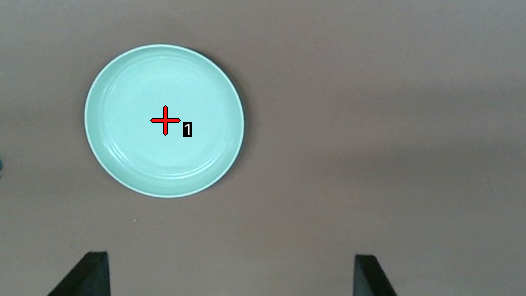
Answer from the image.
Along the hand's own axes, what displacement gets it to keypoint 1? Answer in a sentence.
The hand-frame displacement from the fingertips to keypoint 1 is 0.11 m left, 0.01 m up and 0.38 m forward.
